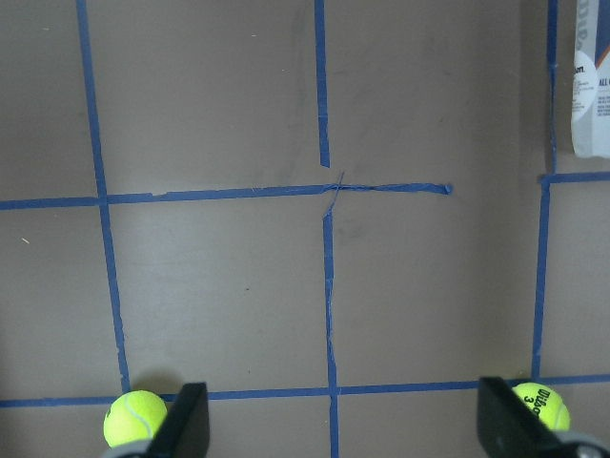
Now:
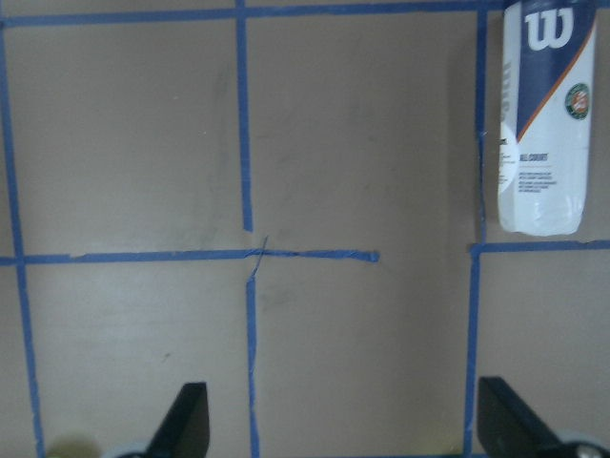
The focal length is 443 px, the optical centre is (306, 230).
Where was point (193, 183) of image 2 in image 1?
[273, 120]
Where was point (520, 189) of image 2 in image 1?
[600, 113]
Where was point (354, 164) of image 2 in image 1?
[429, 97]
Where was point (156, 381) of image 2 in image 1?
[236, 314]
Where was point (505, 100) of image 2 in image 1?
[582, 29]
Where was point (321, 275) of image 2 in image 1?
[396, 208]
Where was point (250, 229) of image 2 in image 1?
[327, 165]
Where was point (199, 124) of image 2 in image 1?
[278, 60]
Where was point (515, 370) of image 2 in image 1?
[580, 297]
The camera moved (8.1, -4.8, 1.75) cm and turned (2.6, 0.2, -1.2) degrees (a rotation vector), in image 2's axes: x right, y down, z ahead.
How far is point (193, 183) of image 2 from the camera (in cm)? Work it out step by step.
Match in image 1: (273, 120)
Lens distortion: small
Corrected for the turn = (273, 120) rotated by (-2.6, -0.2, 1.2) degrees = (274, 140)
Shift in x = 274 - 193 = 81 px
Pixels from centre = 274 - 306 = -32 px
Depth = (focal length * move right - pixels from centre * move ahead) / shift = (443 * 8.1 - (-32) * 1.75) / 81 = (3588.3 - (-56)) / 81 = 3644.3 / 81 = 45.0 cm
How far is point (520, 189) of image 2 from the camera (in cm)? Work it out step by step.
Match in image 1: (600, 113)
Lens distortion: small
Corrected for the turn = (600, 113) rotated by (-2.6, -0.2, 1.2) degrees = (597, 141)
Shift in x = 597 - 520 = 77 px
Pixels from centre = 597 - 306 = 291 px
Depth = (focal length * move right - pixels from centre * move ahead) / shift = (443 * 8.1 - 291 * 1.75) / 77 = (3588.3 - 509.25) / 77 = 3079.05 / 77 = 40.0 cm
